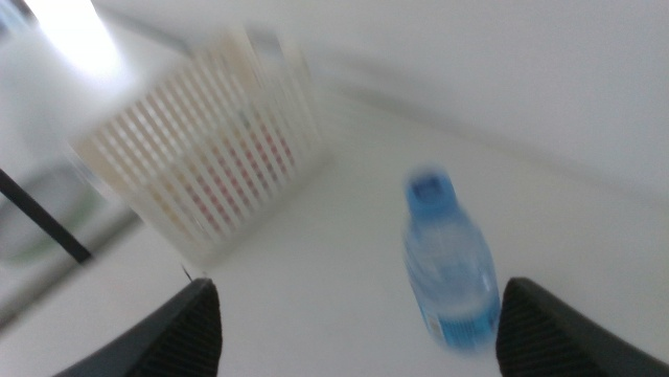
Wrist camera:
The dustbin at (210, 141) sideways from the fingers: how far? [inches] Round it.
5 to the left
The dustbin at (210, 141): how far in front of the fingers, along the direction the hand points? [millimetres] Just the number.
381
